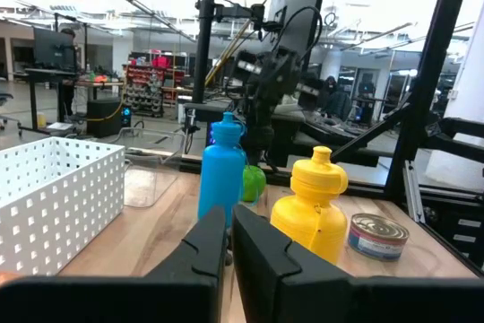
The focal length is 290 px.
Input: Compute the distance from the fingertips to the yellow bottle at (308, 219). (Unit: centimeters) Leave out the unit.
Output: 17.9
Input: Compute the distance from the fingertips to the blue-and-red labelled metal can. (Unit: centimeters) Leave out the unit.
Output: 44.1
